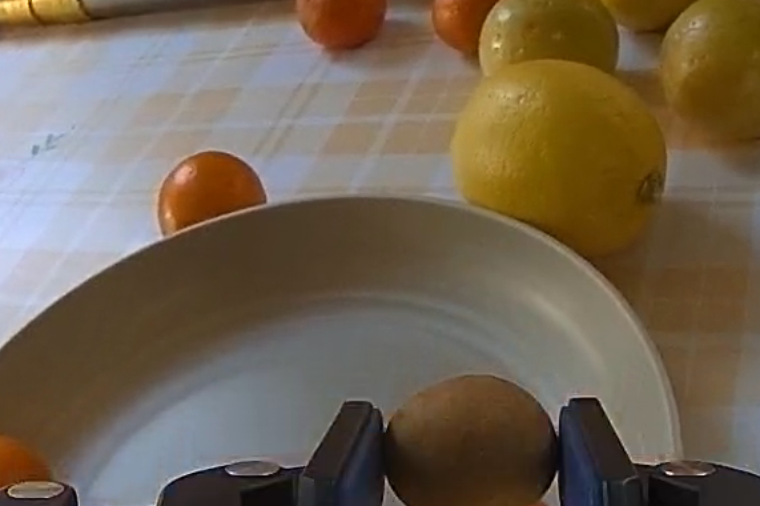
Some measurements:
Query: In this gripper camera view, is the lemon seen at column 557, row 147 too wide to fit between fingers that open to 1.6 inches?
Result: yes
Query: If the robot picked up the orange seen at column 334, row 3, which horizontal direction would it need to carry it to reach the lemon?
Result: right
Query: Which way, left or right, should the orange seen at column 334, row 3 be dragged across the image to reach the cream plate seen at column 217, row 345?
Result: left
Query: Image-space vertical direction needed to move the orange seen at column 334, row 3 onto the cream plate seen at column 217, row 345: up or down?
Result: down
